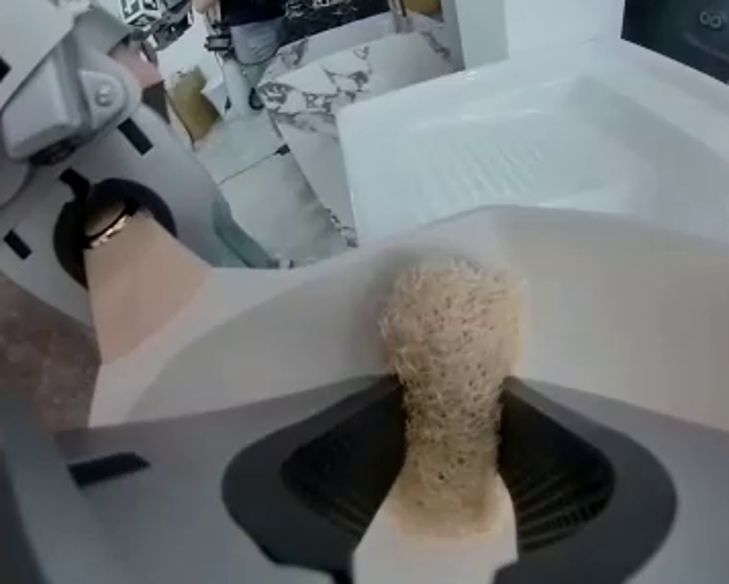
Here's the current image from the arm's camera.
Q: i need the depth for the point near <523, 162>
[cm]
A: ~28.9 centimetres
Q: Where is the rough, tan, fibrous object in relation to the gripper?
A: It is between the dark, ribbed fingers of the gripper.
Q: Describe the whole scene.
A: A gripper with dark, ribbed fingers holds a rough, tan object with a pale end in front of a smooth, pale surface. Behind it are a white, ridged basin or tray and some white surfaces with dark marbling. Another grey device is on the left, and part of a person in dark clothing can be seen near the top.
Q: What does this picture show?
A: It is a close view from a gripper holding a tan, fibrous scrubber-like object over a smooth, pale surface, with a white basin or tray behind it.
